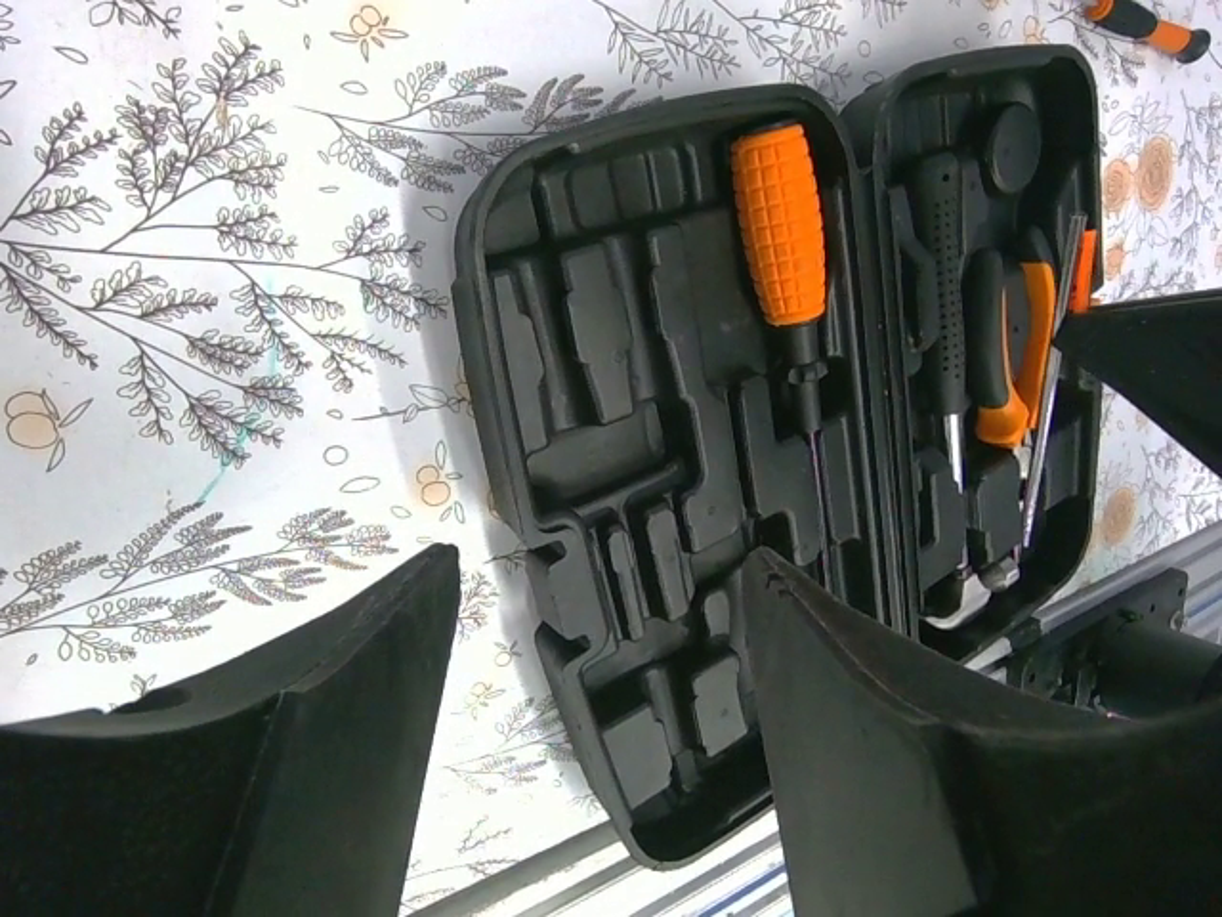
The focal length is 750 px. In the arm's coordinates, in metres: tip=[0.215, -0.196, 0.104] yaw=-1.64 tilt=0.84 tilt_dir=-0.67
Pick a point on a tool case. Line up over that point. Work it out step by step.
Tool case: pixel (646, 453)
Spot straight below the gripper: (439, 474)
Gap right in the image ≈ 0.068 m
Gap up in the image ≈ 0.001 m
Image right, in the arm's axes = (cos(yaw), sin(yaw)) = (cos(-1.64), sin(-1.64)) = (-0.069, -0.998)
Image up, in the arm's axes = (-sin(yaw), cos(yaw)) = (0.998, -0.069)
Move = gap right * image right + gap up * image up = 0.068 * (-0.069, -0.998) + 0.001 * (0.998, -0.069) = (-0.004, -0.068) m
New position = tip + move = (0.215, -0.196) + (-0.004, -0.068) = (0.211, -0.264) m
Length of the move = sqrt((-0.004)^2 + (-0.068)^2) = 0.068 m
Already lined up (within 0.02 m)? 0.068 >= 0.02, so no
